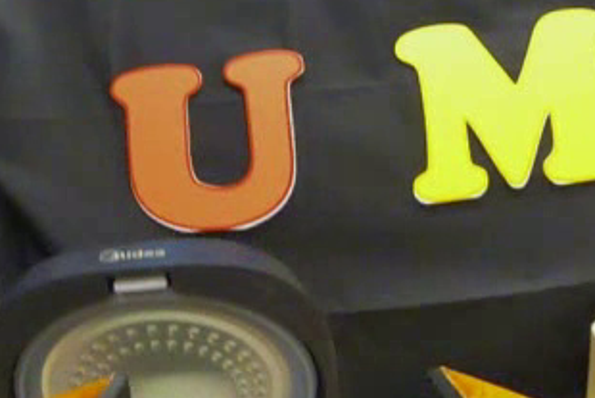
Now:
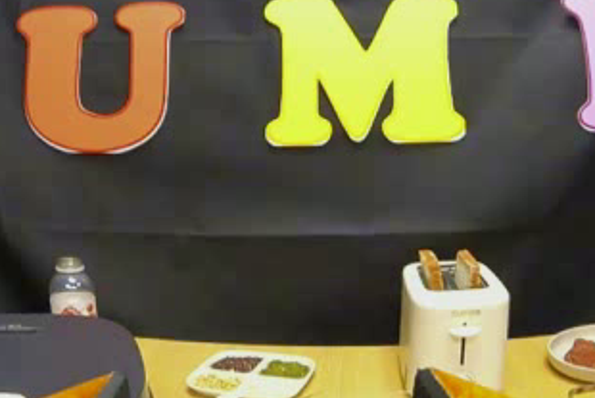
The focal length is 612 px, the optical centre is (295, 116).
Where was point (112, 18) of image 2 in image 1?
[219, 74]
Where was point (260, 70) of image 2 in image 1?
[398, 117]
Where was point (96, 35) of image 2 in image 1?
[204, 95]
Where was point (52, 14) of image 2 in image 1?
[150, 75]
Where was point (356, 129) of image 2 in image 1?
[515, 174]
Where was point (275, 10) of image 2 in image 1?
[406, 46]
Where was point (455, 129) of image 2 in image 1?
out of view
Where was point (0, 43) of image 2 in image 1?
[94, 113]
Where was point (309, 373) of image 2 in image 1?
out of view
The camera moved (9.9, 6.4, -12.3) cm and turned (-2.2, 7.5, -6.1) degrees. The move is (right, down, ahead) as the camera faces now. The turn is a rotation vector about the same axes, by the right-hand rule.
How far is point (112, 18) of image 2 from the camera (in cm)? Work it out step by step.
In image 1: (219, 74)
Lens distortion: too large to triangulate
Estimated depth ≈ 102.8 cm
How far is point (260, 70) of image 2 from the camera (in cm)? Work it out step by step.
In image 1: (398, 117)
Lens distortion: too large to triangulate
Estimated depth ≈ 101.8 cm
